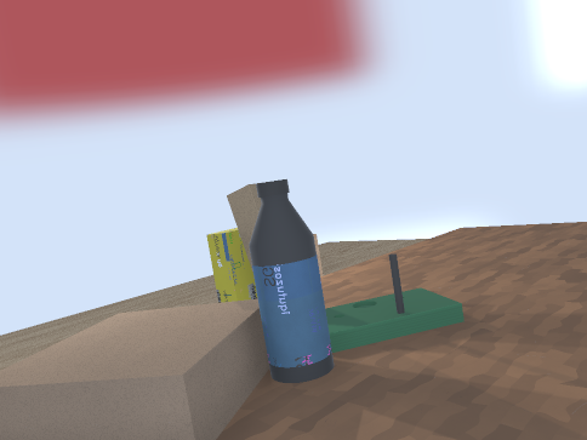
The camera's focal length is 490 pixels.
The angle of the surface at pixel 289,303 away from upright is 0 deg.
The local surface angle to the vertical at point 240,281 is 1 deg.
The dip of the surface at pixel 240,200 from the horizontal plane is 90 deg.
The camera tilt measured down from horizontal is 4 deg.
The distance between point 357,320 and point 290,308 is 5 in.
